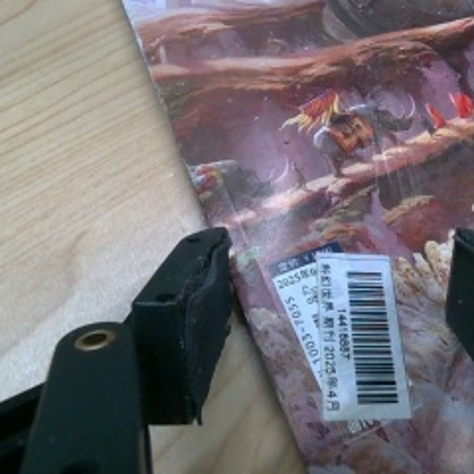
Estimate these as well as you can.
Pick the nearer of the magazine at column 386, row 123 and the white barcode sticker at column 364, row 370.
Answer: white barcode sticker
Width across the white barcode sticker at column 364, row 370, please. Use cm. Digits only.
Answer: 1.8
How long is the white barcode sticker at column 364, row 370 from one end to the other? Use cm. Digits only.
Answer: 3.4
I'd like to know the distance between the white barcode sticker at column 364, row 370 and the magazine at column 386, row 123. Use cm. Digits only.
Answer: 7.3
